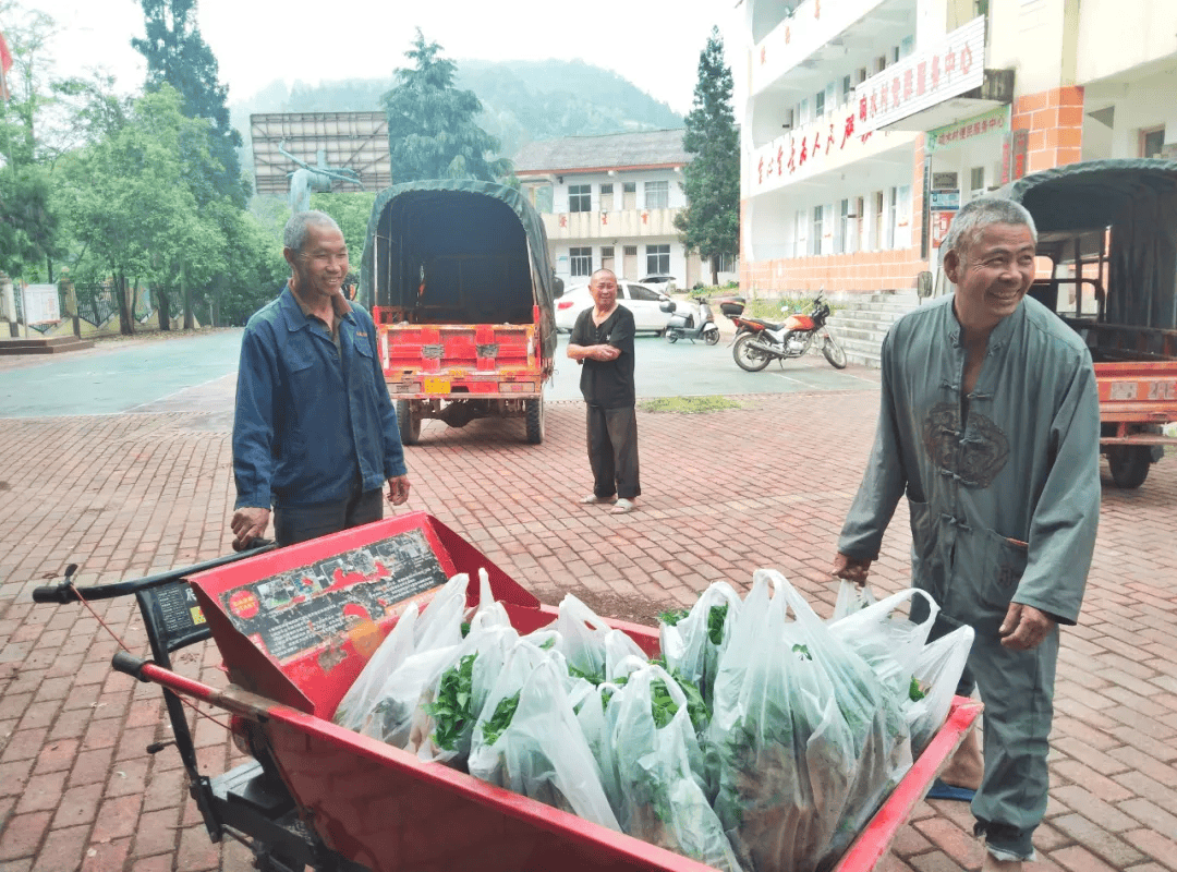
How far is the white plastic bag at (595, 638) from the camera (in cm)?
221.3
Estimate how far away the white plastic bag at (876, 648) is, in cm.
210.7
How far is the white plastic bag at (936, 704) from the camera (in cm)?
204.9
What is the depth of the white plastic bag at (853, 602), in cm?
248.0
